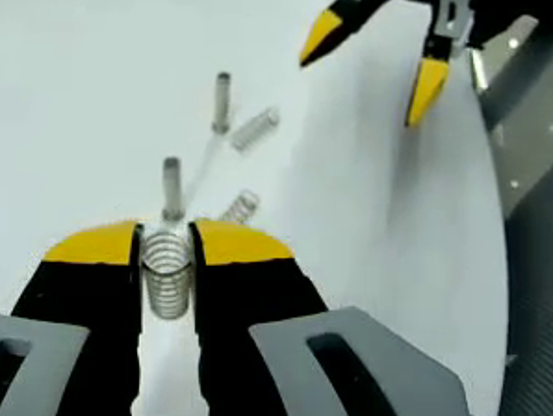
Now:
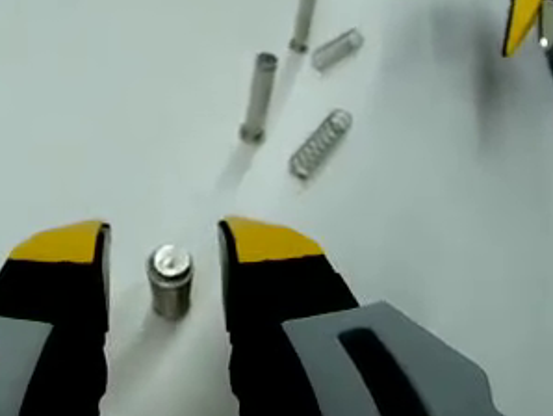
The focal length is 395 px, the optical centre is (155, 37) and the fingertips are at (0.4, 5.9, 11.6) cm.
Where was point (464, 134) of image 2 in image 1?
[377, 197]
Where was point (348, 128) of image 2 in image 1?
[257, 205]
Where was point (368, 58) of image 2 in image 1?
[289, 129]
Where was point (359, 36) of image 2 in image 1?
[276, 113]
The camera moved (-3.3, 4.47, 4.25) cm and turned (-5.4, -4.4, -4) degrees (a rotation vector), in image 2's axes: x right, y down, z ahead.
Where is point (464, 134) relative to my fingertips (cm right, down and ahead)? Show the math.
Match in image 1: (377, 197)
Lens distortion: too large to triangulate
Depth by eye ≈ 20.7 cm
Right of the camera ≈ 21.6 cm
Down from the camera ≈ 6.8 cm
Offset = (right, down, depth) - fingertips = (21.6, 6.8, 20.7) - (0.4, 5.9, 11.6) = (21.2, 0.9, 9.1) cm
Between the fingers? no
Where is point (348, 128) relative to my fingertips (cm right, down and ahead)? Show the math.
Match in image 1: (257, 205)
Lens distortion: too large to triangulate
Depth by eye ≈ 22.3 cm
Right of the camera ≈ 12.1 cm
Down from the camera ≈ 5.7 cm
Offset = (right, down, depth) - fingertips = (12.1, 5.7, 22.3) - (0.4, 5.9, 11.6) = (11.7, -0.2, 10.7) cm
Between the fingers? no
